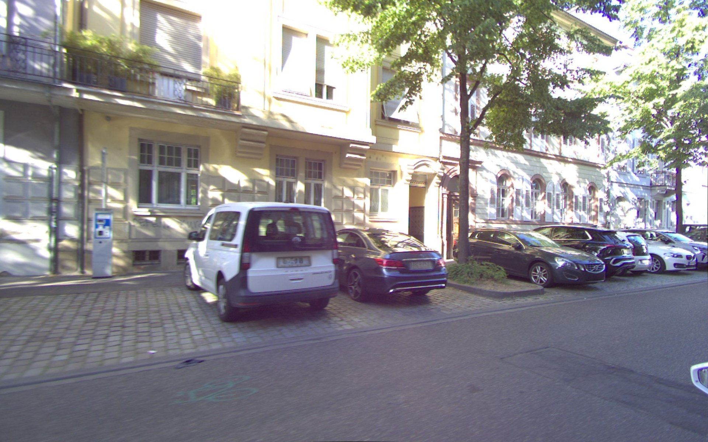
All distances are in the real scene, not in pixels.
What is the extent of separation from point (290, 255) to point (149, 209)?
6804 millimetres

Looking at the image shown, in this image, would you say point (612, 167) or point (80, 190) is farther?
point (612, 167)

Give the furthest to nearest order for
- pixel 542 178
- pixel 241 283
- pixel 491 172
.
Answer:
pixel 542 178 → pixel 491 172 → pixel 241 283

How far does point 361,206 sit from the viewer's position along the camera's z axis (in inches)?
543

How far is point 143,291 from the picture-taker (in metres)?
7.62

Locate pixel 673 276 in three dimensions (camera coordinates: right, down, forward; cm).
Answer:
(1041, 167, 1192)

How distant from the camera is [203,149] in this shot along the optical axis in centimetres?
1097

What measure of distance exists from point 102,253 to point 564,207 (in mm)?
22078

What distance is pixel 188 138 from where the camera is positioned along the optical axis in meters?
10.8

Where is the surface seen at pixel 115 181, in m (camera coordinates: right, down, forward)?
(-6.53, -1.10, 9.83)

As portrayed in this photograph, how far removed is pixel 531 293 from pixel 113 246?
35.3 feet

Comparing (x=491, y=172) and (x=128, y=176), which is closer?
(x=128, y=176)

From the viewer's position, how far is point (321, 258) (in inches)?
228

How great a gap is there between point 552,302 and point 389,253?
367 cm

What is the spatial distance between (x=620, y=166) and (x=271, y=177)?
77.3 feet

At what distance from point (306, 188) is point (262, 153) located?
7.05ft

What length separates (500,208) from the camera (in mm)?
18767

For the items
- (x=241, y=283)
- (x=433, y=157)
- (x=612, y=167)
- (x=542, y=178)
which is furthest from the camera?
(x=612, y=167)

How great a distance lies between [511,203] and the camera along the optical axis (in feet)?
59.8

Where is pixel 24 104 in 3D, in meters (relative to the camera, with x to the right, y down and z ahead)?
(-8.17, -2.81, 8.94)

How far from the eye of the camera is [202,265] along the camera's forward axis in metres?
6.46

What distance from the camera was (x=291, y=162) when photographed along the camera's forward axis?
12967 mm

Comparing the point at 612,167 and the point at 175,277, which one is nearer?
the point at 175,277
